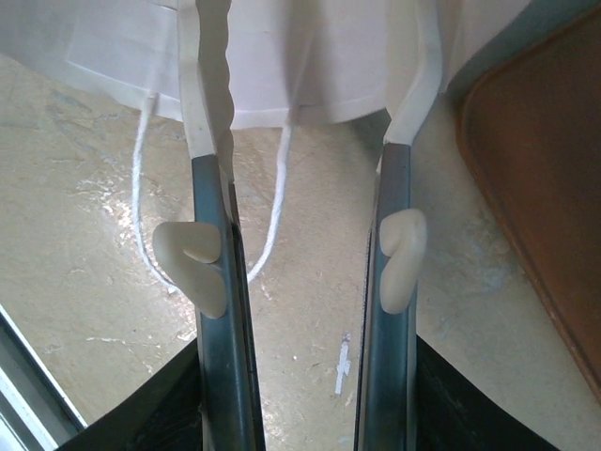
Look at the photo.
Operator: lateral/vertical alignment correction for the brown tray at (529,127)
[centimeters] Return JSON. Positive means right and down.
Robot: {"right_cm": 12.4, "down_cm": -2.6}
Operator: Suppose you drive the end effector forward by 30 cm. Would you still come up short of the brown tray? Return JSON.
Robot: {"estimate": false}
